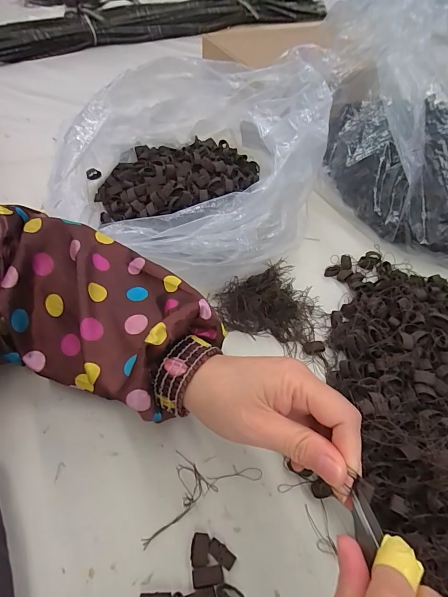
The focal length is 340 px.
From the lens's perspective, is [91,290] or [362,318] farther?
[362,318]

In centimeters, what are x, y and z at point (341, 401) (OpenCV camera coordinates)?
(6.7, 5.9, 19.5)

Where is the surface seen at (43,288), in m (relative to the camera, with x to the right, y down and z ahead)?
(-0.146, -0.008, 0.277)

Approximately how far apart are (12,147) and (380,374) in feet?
1.98

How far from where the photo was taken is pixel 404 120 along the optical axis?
1.400ft

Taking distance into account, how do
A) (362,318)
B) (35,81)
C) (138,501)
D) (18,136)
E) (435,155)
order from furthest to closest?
(35,81) > (18,136) > (435,155) > (362,318) > (138,501)

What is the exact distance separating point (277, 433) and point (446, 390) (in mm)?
187

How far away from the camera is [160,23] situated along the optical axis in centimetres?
87.2

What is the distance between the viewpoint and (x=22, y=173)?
1.623 ft

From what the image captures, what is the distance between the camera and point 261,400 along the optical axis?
204mm

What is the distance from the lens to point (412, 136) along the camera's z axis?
42.4 cm

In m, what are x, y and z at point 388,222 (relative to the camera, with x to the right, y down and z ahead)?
(0.208, -0.095, 0.433)

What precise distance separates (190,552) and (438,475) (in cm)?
17.8

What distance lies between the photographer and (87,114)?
38.2 centimetres

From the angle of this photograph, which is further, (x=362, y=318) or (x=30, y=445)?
(x=362, y=318)

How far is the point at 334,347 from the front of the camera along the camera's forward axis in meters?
0.35

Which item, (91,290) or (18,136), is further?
(18,136)

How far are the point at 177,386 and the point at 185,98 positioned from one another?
40.6 cm

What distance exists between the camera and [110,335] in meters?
0.25

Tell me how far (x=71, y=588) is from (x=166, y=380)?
149mm

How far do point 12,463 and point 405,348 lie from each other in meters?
0.34

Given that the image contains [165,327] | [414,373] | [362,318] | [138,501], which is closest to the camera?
[165,327]

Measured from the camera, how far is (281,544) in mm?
252
